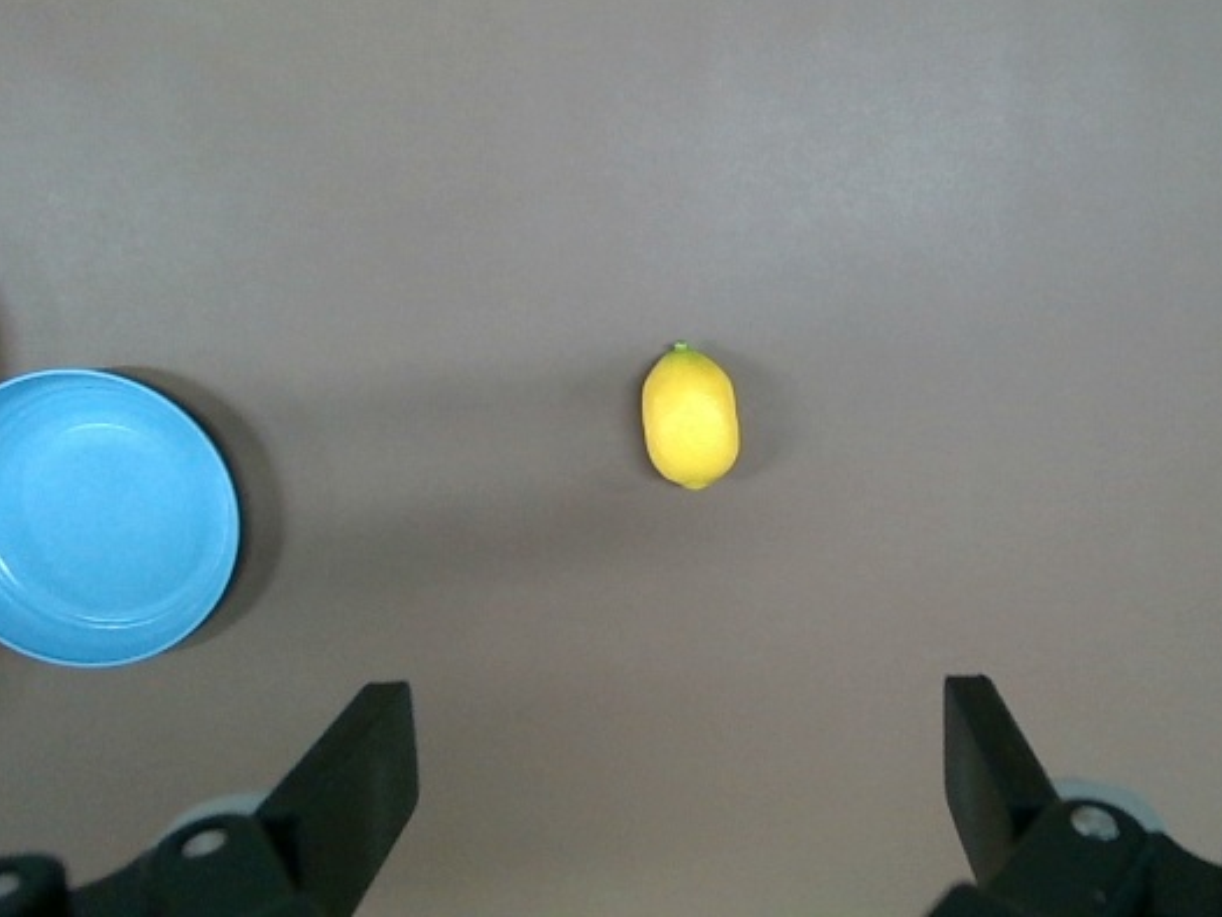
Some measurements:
1. Tell me the width of the lemon at (692, 429) in the real world. Measure in mm. A rough figure will do.
56 mm
